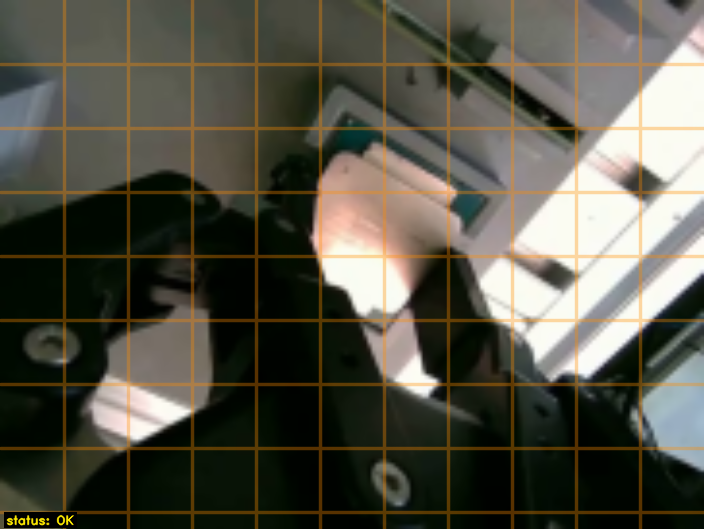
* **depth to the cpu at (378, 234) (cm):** 15.1
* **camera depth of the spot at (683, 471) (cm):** 139.7
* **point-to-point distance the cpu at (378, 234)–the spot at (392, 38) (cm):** 5.4
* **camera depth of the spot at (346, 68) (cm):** 14.0
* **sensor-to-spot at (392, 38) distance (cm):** 13.7
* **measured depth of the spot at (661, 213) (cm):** 17.2
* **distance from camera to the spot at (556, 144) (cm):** 12.6
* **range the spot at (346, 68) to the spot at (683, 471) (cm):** 166.0
